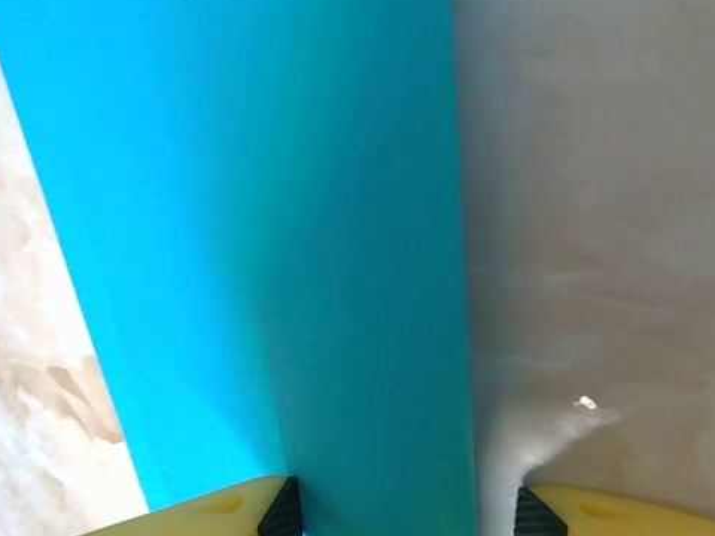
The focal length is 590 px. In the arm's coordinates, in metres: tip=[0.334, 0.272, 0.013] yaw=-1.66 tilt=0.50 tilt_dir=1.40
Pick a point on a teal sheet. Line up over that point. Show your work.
Teal sheet: at (231, 85)
Where the gripper would land: (418, 501)
Offset right in the image ≈ -0.029 m
Offset up in the image ≈ 0.062 m
Image right, in the arm's axes = (cos(yaw), sin(yaw)) = (cos(-1.66), sin(-1.66)) = (-0.089, -0.996)
Image up, in the arm's axes = (-sin(yaw), cos(yaw)) = (0.996, -0.089)
Move = offset right × image right + offset up × image up = -0.029 × (-0.089, -0.996) + 0.062 × (0.996, -0.089) = (0.064, 0.023) m
New position = tip + move = (0.334, 0.272) + (0.064, 0.023) = (0.398, 0.295) m
Distance to move = √(0.064² + 0.023²) = 0.068 m
Lined up before moving (within 0.02 m)? 0.068 ≥ 0.02, so no
